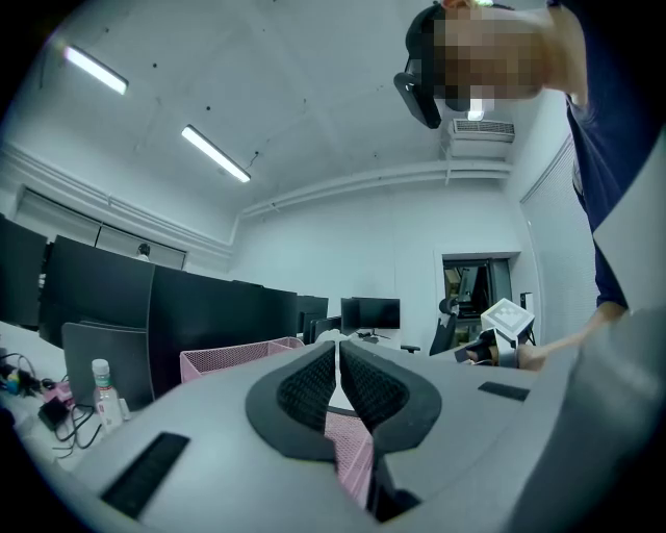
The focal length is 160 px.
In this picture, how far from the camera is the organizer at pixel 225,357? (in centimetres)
It's 25.5 centimetres away.

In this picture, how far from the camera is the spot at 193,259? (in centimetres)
It's 228.4 centimetres away.

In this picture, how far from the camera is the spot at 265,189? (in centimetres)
It's 271.1 centimetres away.

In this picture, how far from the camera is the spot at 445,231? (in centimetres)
It's 176.3 centimetres away.

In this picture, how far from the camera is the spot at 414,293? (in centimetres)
It's 173.2 centimetres away.

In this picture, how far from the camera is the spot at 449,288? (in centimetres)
It's 230.9 centimetres away.

